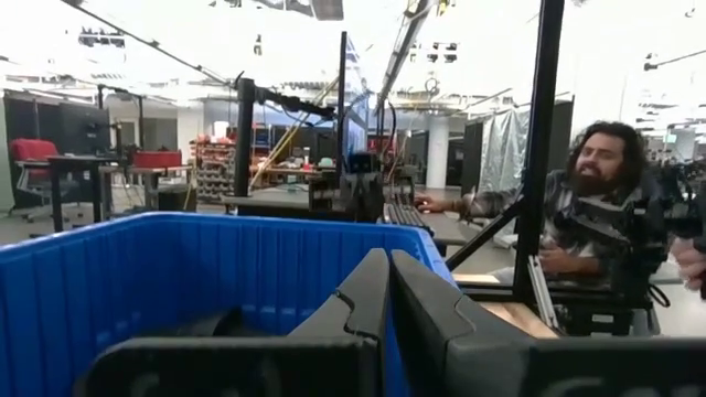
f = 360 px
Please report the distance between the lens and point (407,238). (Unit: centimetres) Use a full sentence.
Point (407,238) is at a depth of 49.3 cm.

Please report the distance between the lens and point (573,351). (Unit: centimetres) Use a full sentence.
Point (573,351) is at a depth of 3.5 cm.

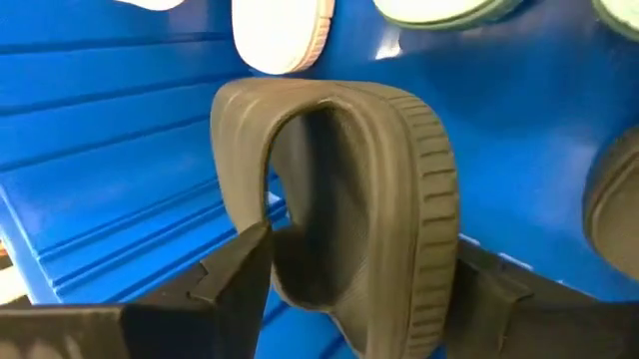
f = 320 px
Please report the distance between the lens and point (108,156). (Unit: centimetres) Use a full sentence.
Point (108,156) is at a depth of 18.6 cm.

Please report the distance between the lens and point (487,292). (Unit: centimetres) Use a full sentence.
Point (487,292) is at a depth of 6.7 cm.

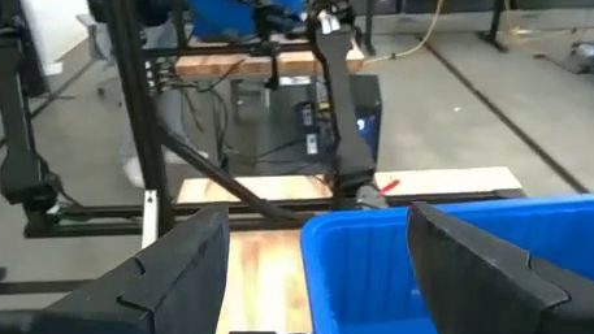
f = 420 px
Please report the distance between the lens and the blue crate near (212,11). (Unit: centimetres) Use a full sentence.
The blue crate near (212,11) is at a depth of 190.1 cm.

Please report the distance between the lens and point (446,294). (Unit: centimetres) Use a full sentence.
Point (446,294) is at a depth of 9.0 cm.

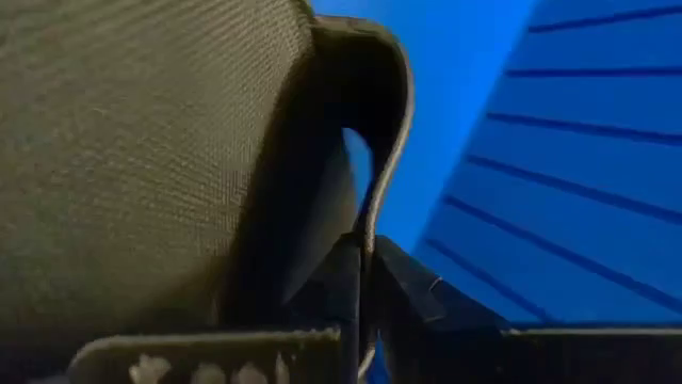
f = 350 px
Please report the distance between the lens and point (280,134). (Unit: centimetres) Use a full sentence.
Point (280,134) is at a depth of 13.4 cm.

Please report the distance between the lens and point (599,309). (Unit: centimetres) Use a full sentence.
Point (599,309) is at a depth of 13.1 cm.

